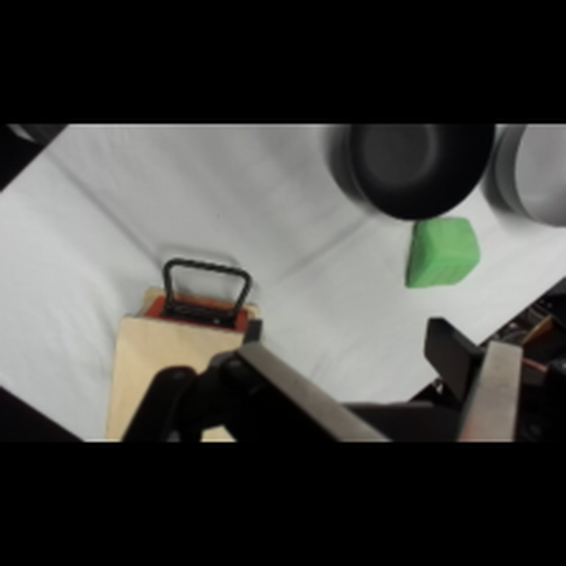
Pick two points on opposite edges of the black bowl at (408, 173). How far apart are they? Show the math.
Real size ≈ 15.5 cm
Opposite edges: (352, 171), (483, 171)
Apparent size = 483 − 352 = 131 px
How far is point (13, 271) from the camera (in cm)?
38.0
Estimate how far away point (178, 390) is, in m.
0.093
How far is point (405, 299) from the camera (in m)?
0.475
